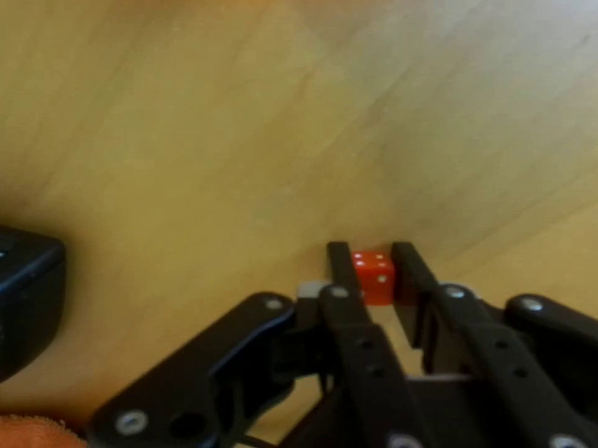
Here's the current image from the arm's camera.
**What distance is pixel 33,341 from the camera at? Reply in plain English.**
Seen from the camera, pixel 33,341 lies at a depth of 6.5 in.

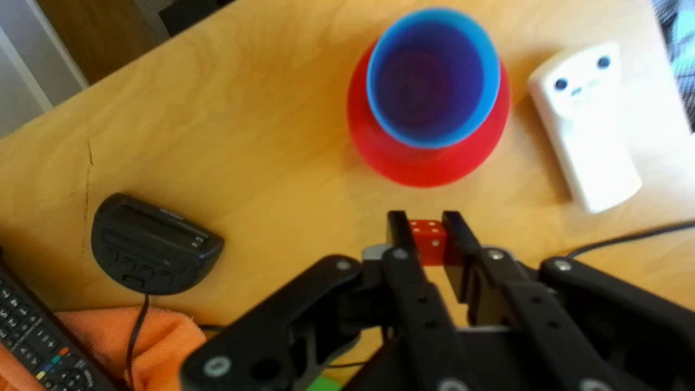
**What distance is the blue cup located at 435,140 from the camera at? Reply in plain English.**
Seen from the camera, the blue cup located at 435,140 lies at a depth of 9.1 in.

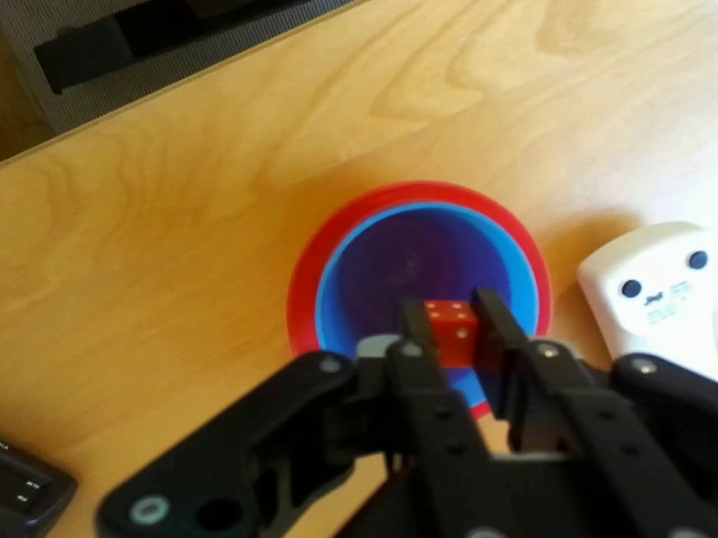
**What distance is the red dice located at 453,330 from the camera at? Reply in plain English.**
Seen from the camera, the red dice located at 453,330 lies at a depth of 6.3 in.

